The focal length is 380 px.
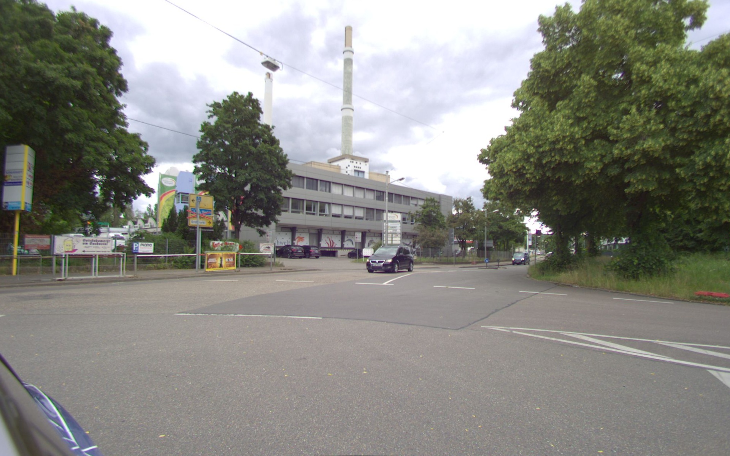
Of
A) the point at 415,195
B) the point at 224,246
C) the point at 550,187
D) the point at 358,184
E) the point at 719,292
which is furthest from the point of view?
the point at 415,195

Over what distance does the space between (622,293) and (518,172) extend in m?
5.95

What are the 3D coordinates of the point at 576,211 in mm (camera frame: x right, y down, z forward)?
(12552, -881, 21863)

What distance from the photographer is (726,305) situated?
1133 centimetres

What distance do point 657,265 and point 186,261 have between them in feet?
73.6

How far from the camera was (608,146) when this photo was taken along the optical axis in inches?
595

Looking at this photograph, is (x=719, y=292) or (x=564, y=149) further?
(x=564, y=149)

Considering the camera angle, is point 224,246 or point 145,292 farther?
point 224,246

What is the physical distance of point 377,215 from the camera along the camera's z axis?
66.6 m

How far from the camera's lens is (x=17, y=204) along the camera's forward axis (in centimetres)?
1495

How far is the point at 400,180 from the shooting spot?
37.0m

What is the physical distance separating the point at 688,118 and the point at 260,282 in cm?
1599

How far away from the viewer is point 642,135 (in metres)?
13.3

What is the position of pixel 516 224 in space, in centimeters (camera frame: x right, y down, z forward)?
(3318, -47, 7981)

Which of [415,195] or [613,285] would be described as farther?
[415,195]

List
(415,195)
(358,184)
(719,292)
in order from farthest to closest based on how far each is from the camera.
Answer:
1. (415,195)
2. (358,184)
3. (719,292)

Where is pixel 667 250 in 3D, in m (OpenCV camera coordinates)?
(13.09, 0.99, 16.14)

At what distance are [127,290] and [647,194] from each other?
20116 mm

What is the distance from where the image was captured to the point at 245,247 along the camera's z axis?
80.3ft

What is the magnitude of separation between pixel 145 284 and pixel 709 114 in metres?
19.9

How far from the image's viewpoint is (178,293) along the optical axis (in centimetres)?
1060

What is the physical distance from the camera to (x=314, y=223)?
2125 inches

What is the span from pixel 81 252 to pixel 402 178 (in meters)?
26.3
